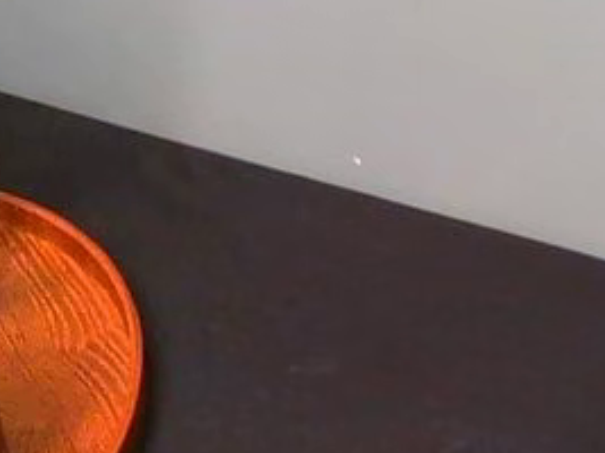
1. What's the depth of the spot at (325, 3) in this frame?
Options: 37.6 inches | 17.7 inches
17.7 inches
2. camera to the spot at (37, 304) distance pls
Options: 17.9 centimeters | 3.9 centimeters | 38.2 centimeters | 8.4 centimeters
38.2 centimeters
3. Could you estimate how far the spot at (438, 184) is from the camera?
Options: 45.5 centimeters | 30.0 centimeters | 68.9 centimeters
45.5 centimeters
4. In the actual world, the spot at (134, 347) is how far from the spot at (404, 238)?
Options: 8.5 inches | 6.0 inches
6.0 inches
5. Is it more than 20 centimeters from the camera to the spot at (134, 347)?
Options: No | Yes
Yes
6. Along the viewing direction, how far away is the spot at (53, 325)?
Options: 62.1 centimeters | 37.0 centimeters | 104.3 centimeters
37.0 centimeters
